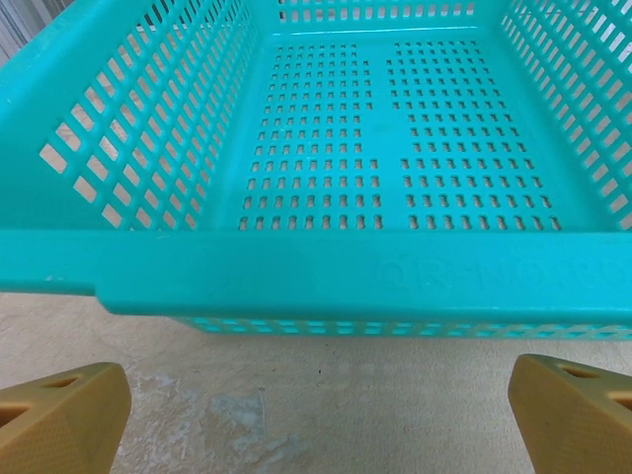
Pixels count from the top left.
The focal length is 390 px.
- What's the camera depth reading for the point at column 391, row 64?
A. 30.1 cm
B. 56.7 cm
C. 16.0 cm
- A
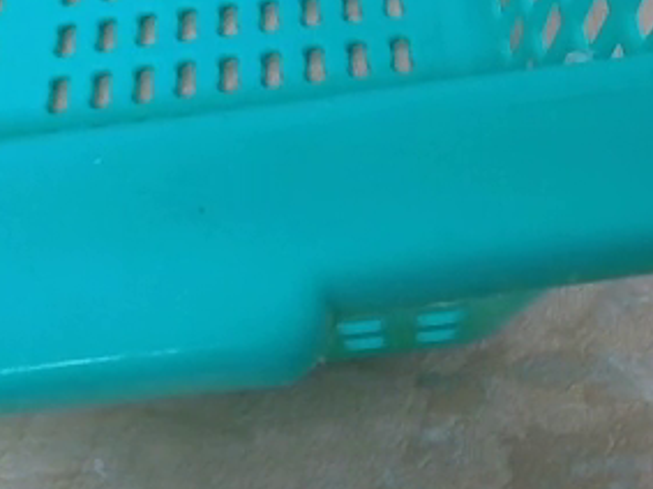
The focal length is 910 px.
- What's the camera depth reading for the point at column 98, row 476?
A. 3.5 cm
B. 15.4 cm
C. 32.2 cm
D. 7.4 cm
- B
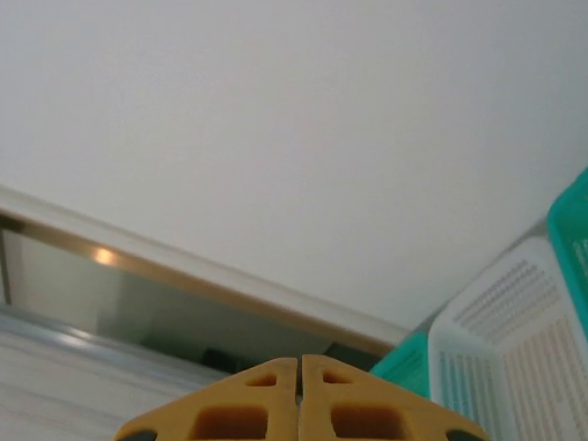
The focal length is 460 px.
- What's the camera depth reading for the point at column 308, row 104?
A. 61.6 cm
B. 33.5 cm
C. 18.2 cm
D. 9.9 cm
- A
